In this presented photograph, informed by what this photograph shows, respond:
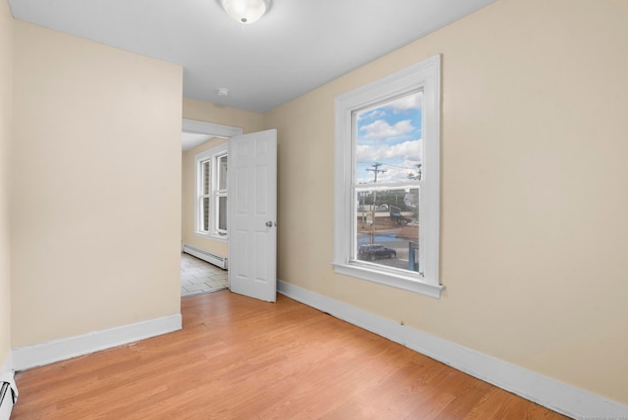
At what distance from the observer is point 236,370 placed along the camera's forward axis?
2090 millimetres

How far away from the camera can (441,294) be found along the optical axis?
7.38 ft

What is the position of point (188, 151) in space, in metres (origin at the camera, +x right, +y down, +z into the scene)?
(-3.21, -1.49, 7.13)

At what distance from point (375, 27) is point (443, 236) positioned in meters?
1.75

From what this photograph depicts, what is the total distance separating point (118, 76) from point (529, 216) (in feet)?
11.4

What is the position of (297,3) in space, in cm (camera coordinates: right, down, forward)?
(-12, -143, 194)

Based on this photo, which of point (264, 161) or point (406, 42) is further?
point (264, 161)

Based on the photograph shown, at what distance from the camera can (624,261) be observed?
1498 mm

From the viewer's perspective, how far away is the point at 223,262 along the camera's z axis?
5.41 meters

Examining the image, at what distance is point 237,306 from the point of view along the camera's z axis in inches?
136

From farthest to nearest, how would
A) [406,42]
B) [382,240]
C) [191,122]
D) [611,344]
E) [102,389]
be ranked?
[191,122] > [382,240] > [406,42] > [102,389] > [611,344]

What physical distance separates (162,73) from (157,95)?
0.75ft

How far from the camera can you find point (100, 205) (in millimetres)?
2447

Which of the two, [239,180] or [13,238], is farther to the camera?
[239,180]

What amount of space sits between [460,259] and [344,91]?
2.05 meters

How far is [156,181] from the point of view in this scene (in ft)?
8.91

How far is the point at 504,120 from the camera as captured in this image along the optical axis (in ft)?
6.32

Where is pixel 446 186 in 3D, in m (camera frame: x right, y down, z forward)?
(1.06, -0.19, 2.24)

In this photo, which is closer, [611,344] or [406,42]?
[611,344]

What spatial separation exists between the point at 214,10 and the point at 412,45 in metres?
1.62

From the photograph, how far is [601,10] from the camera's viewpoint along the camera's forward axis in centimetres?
157

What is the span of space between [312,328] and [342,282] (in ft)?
1.91

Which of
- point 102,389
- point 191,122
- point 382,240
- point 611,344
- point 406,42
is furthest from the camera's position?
point 191,122
